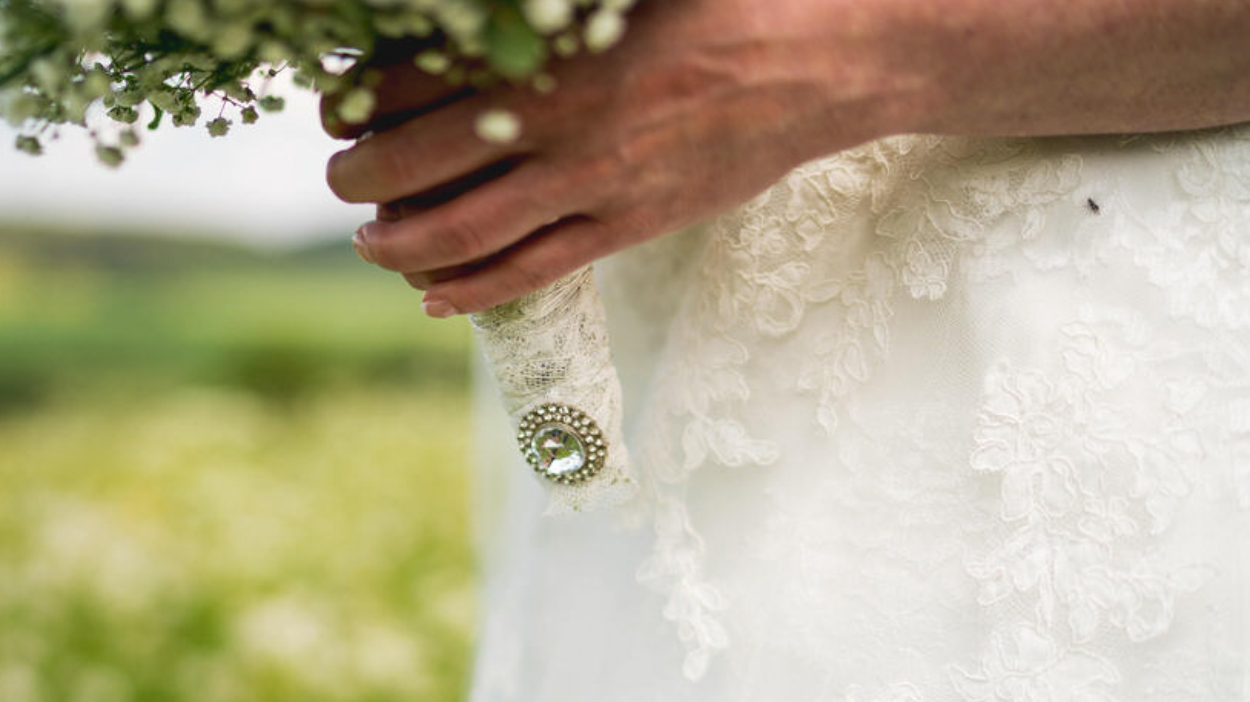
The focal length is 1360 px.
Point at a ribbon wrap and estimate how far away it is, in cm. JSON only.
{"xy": [562, 377], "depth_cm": 42.5}
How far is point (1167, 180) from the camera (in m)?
0.403
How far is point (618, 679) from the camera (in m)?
0.489
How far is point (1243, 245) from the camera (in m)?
0.398
